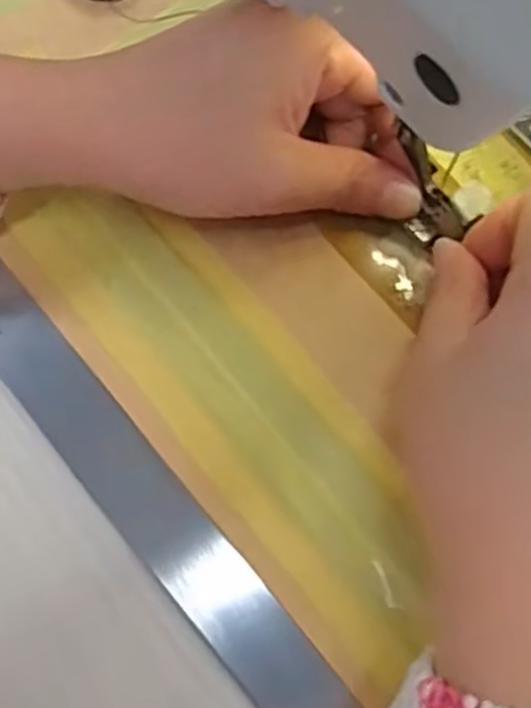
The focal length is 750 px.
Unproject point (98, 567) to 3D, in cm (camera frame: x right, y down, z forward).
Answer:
(-4.8, 6.1, 22.2)

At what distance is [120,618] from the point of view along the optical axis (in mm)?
219

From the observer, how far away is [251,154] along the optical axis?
21.2 centimetres

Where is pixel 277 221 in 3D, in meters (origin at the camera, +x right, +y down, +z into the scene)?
(0.004, -0.044, 0.248)

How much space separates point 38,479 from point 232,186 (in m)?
0.104

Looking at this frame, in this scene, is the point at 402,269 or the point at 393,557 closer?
the point at 393,557

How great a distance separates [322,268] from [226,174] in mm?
48

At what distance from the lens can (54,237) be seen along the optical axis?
244 mm

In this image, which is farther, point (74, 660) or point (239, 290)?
point (239, 290)

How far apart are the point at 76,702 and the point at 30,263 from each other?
0.130 metres

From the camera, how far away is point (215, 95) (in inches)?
8.05

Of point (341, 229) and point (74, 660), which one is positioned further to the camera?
point (341, 229)

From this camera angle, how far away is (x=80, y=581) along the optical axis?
22.1cm

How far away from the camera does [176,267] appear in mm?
240

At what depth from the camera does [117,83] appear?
0.682 feet

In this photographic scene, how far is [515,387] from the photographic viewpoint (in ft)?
0.563

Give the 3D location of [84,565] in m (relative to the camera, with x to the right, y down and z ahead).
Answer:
(-0.052, 0.061, 0.222)

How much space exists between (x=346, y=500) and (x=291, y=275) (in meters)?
0.073

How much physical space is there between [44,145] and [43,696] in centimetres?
15.3

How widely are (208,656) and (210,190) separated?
13.4 cm

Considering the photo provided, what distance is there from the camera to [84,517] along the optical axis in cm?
22.5
